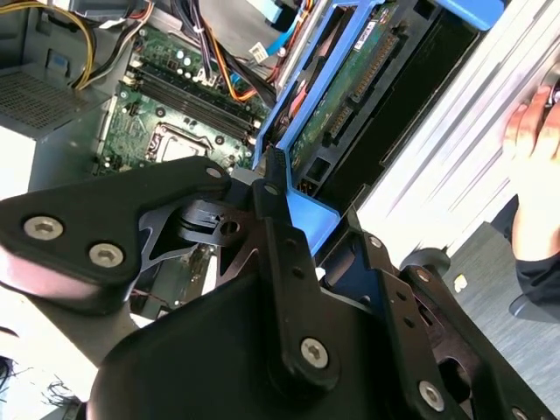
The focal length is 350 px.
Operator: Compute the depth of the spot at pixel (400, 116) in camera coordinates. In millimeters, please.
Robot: 125mm.
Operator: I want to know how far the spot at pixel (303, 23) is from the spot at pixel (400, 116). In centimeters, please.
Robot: 22.0cm.
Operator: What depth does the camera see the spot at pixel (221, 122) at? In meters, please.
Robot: 0.404m.
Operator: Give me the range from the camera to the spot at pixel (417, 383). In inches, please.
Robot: 2.7in.
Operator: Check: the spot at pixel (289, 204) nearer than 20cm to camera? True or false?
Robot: True.
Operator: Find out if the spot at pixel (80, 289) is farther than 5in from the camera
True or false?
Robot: False.
